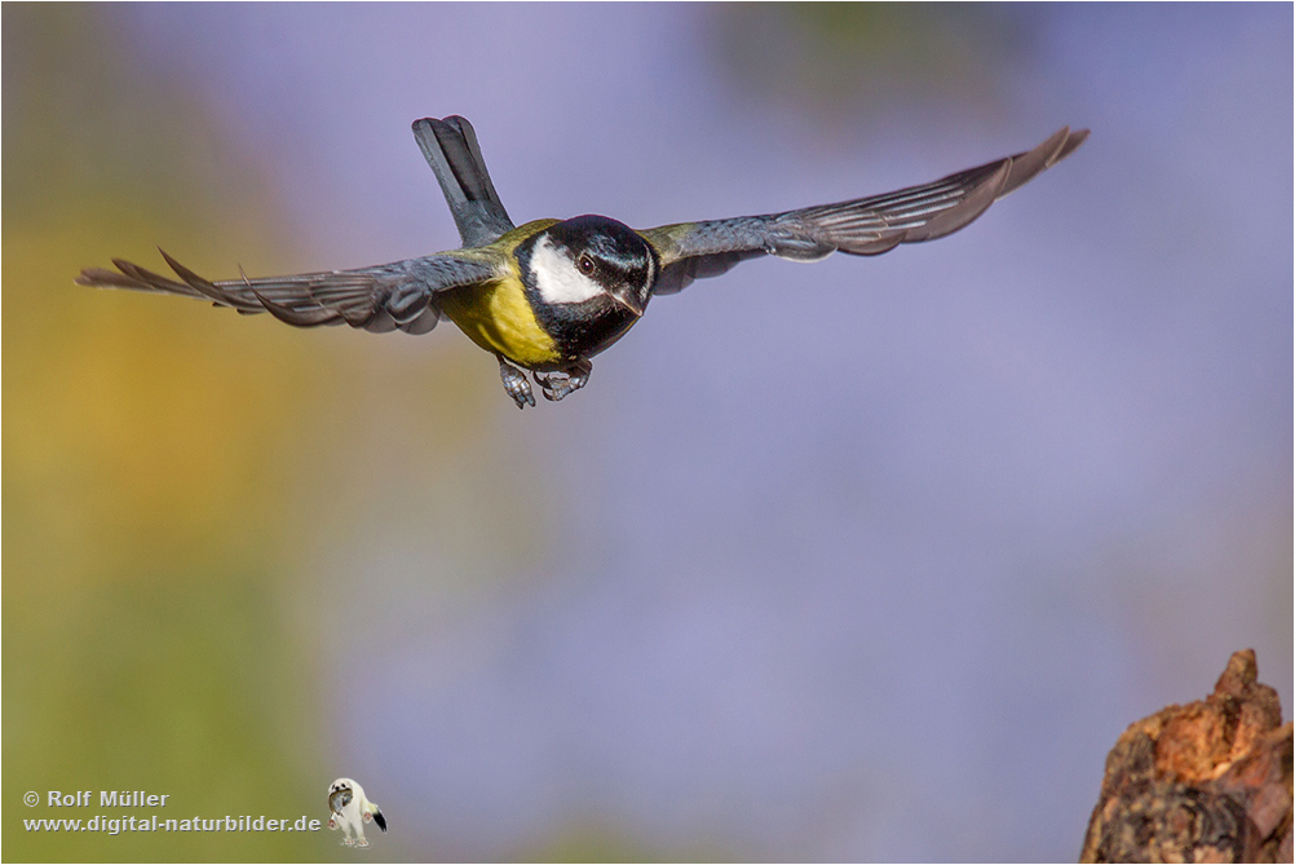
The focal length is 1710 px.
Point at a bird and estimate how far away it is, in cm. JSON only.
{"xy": [580, 263], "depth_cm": 35.7}
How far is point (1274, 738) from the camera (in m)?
0.377
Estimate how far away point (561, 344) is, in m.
0.366
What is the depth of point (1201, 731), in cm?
38.6
